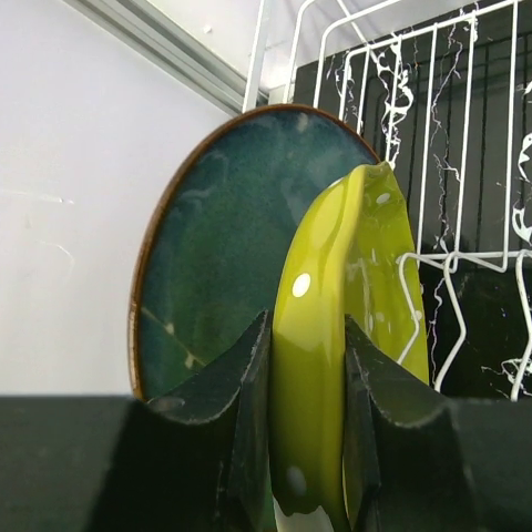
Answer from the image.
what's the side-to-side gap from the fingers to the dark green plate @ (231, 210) Left by 3.5 centimetres
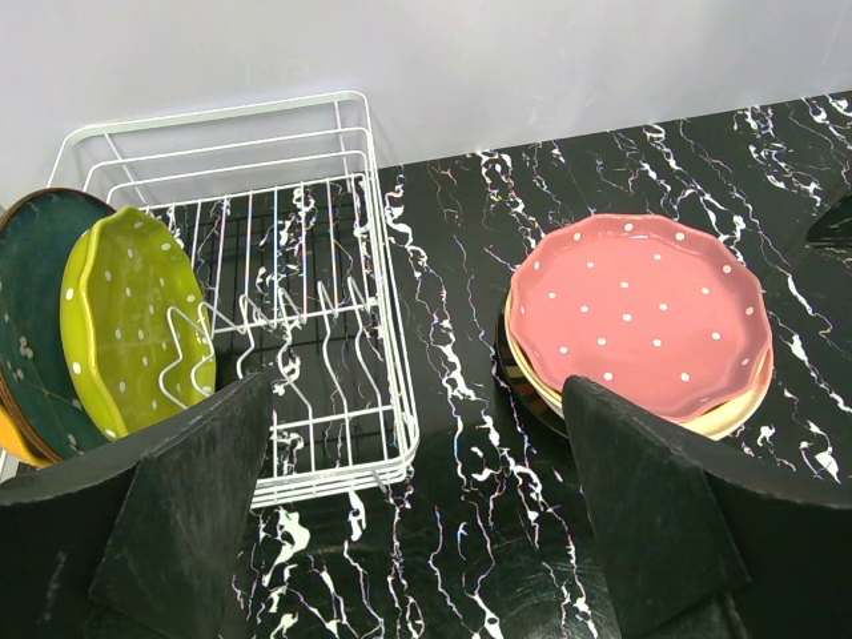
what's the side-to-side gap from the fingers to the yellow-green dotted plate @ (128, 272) Left by 22.3 centimetres
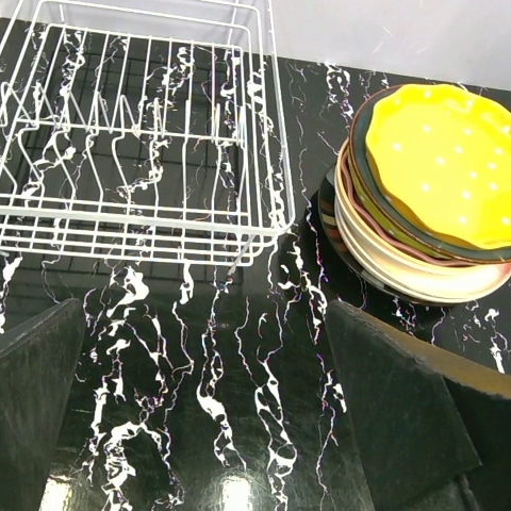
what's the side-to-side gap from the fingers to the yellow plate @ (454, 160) Right by 23.8 centimetres
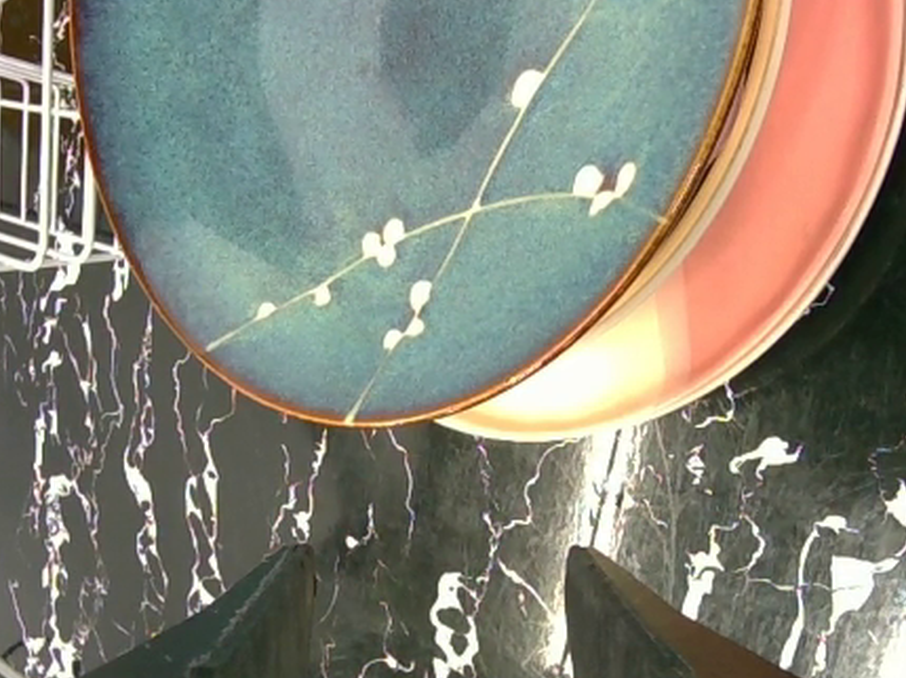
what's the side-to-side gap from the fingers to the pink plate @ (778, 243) Right by 9.1 centimetres
